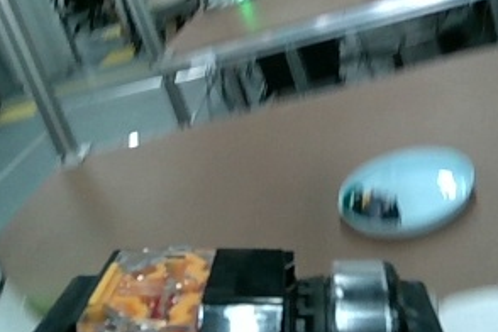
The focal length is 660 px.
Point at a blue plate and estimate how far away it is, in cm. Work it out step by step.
Position in the image: (407, 193)
Edges: (340, 210), (473, 176)
Apparent size = √((473 − 340)² + (210 − 176)²) = 137 px
Actual size ≈ 18.2 cm
Depth = focal length × actual size / apparent size = 660 × 18.2 / 137 = 87.7 cm
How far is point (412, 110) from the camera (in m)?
1.159
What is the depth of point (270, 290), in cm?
13.4
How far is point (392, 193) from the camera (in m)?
0.887
